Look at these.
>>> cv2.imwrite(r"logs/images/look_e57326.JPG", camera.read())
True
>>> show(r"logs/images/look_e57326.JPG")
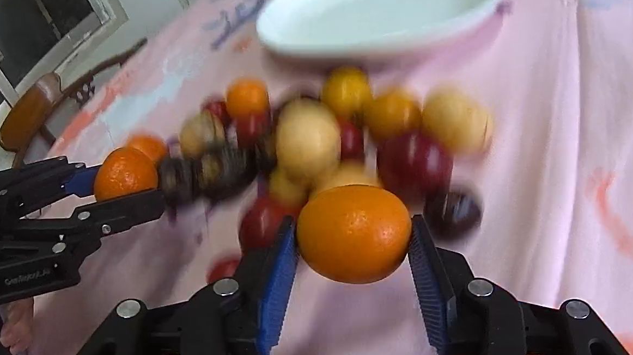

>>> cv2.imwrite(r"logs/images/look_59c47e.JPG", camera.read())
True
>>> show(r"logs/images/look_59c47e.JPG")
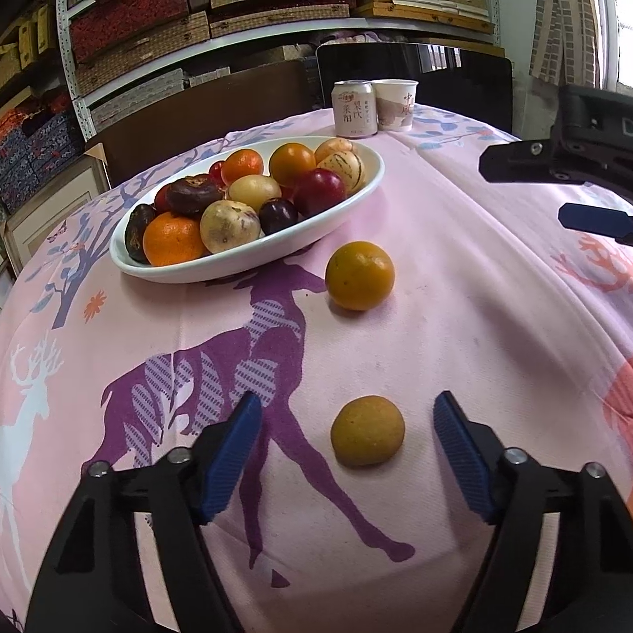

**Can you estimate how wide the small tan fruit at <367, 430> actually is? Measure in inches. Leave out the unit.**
1.1

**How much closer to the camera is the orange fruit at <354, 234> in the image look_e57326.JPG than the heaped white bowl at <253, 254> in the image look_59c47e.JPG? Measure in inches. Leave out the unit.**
2.3

